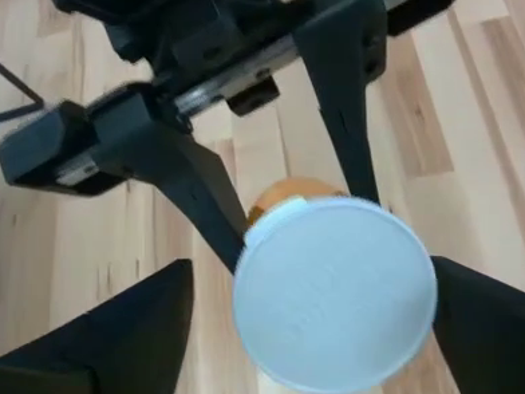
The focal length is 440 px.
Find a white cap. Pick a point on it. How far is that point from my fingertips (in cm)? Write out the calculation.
Where the fingertips would meet: at (308, 278), depth ~ 11.0 cm
White cap: at (334, 294), depth ~ 9.1 cm
Forward = object depth - fingertip depth = 9.1 - 11.0 = -1.9 cm
Right of the fingertips ~ 0.4 cm
Down from the fingertips ~ 0.0 cm
Total distance = sqrt(forward**2 + right**2 + down**2) = sqrt((-1.9)**2 + 0.4**2 + 0.0**2) = 1.9 cm
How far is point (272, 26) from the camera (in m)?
0.15
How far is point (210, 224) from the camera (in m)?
0.15
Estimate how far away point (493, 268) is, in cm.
31.5
